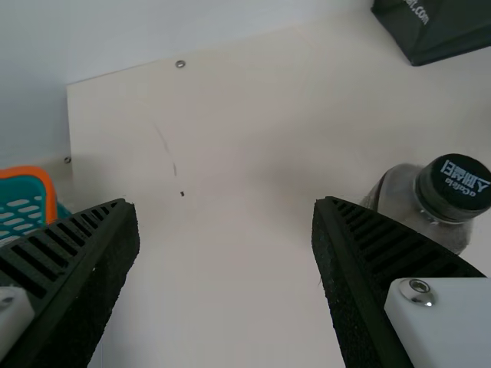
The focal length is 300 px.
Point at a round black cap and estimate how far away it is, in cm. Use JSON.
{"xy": [454, 184], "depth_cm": 17.5}
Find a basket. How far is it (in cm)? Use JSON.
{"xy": [29, 207], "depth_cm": 38.4}
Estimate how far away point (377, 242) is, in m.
0.090
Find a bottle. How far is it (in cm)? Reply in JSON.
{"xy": [437, 198], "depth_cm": 17.5}
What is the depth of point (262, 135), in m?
0.390
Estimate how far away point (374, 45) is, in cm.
44.4
